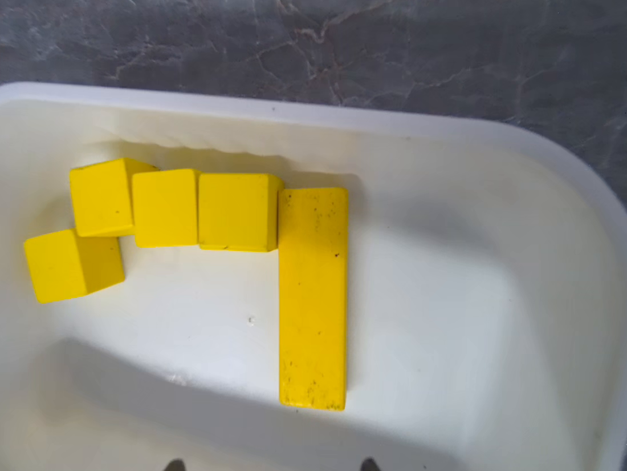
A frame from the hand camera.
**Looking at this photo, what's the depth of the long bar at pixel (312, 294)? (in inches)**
7 inches, roughly.

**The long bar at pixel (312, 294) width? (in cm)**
Around 3 centimetres across.

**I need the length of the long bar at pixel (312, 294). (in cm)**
It's 9 centimetres long.

